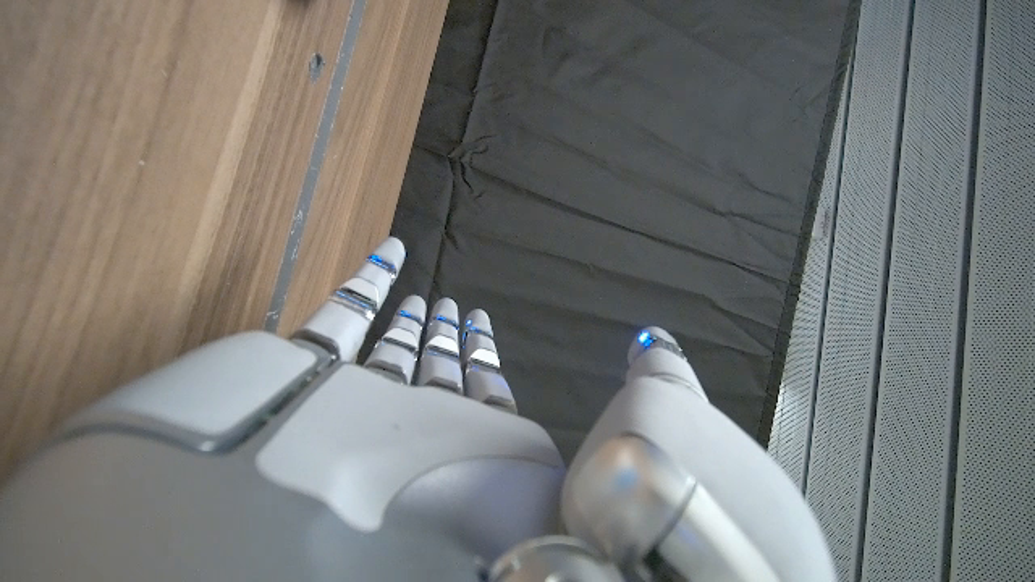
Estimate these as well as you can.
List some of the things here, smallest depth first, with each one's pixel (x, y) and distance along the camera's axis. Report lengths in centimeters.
1. black fabric sheet: [584, 175], 67.5 cm
2. gray perforated metal panel: [904, 539], 105.7 cm
3. gray perforated metal panel: [838, 472], 124.9 cm
4. gray perforated metal panel: [789, 435], 143.3 cm

